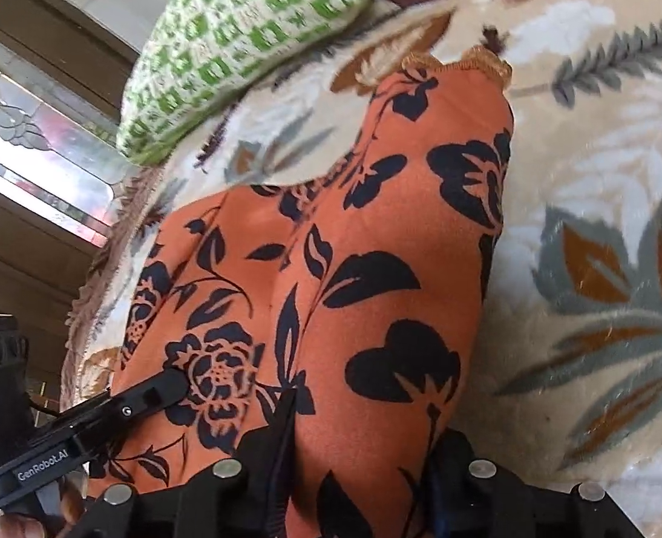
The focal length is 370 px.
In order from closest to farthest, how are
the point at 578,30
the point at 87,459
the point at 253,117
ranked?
the point at 87,459 < the point at 578,30 < the point at 253,117

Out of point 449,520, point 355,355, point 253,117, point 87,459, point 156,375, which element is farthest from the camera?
point 253,117

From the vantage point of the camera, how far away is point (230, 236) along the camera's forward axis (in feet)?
0.69

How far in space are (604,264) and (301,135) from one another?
11.93 inches

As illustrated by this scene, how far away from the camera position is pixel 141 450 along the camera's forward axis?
16.8 centimetres

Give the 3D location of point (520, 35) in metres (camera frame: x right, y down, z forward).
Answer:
(0.162, -0.211, 0.249)

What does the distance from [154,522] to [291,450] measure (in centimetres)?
4.1

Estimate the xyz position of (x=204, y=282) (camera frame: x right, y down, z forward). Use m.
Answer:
(-0.072, 0.007, 0.203)

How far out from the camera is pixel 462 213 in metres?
0.11

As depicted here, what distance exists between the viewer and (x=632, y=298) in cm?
13.3

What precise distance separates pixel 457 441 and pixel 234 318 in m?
0.13

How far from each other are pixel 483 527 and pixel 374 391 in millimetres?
43

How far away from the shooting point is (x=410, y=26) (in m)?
0.35

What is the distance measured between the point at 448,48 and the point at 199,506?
0.38 metres

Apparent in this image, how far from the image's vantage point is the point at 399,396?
8.8 cm

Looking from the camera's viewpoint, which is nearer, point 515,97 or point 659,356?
point 659,356

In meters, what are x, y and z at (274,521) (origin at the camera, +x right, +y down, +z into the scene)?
(-0.013, 0.055, 0.068)

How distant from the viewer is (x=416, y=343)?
0.09m

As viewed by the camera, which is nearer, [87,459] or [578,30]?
[87,459]

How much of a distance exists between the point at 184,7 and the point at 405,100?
0.51m

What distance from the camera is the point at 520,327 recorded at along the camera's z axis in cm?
16.4

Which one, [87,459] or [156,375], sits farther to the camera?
[156,375]

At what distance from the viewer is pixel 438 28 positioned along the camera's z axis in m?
0.32
